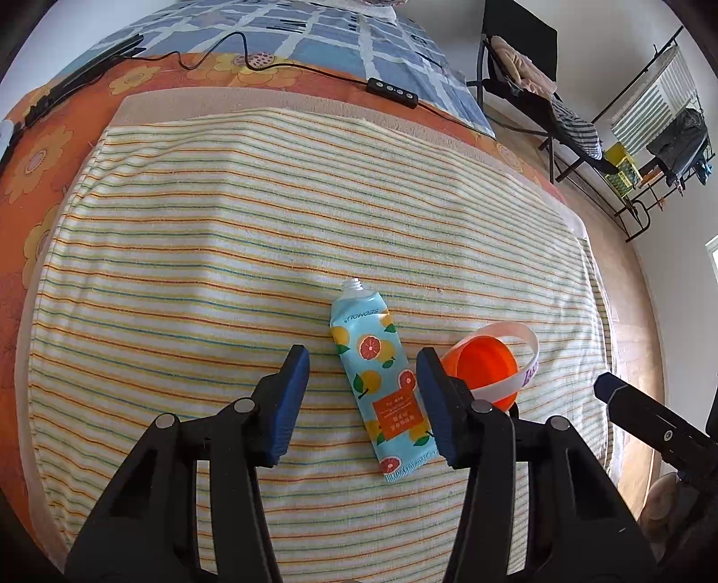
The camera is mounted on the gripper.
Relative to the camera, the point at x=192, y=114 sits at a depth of 16 cm.
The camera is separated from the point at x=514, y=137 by 126 cm.
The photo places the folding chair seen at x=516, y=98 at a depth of 64 cm.
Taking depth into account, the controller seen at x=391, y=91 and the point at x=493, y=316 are 28 cm apart.
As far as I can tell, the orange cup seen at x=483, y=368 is 14 cm from the camera.
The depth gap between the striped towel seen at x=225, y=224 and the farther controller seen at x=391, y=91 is 15 cm.
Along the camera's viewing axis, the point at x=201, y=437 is 6 cm out.
